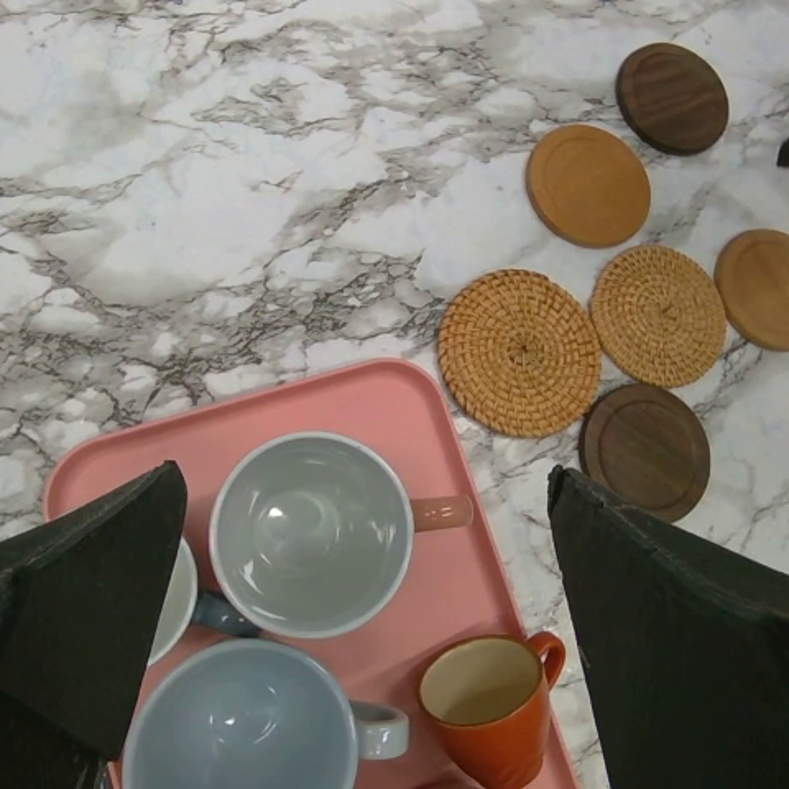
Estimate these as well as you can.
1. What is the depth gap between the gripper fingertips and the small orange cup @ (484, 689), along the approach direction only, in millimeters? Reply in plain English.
Only counting the approach direction, the small orange cup @ (484, 689) is forward of the fingertip plane by 16 mm.
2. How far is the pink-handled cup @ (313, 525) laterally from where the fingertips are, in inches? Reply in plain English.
The horizontal offset in the image from the tool tip to the pink-handled cup @ (313, 525) is 1.3 in to the left.
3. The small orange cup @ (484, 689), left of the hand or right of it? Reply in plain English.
Horizontally, the small orange cup @ (484, 689) is offset from the gripper to the right.
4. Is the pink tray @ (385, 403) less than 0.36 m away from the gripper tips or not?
Yep
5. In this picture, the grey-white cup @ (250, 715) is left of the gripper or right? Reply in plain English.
With the gripper as reference, the grey-white cup @ (250, 715) sits to the left.
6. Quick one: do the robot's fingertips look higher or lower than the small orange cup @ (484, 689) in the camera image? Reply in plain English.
In the camera image, the robot's fingertips appear higher than the small orange cup @ (484, 689).
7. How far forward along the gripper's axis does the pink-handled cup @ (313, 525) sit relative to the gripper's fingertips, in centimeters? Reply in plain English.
The fingertips would draw level with the pink-handled cup @ (313, 525) after a forward move of 7.9 cm.
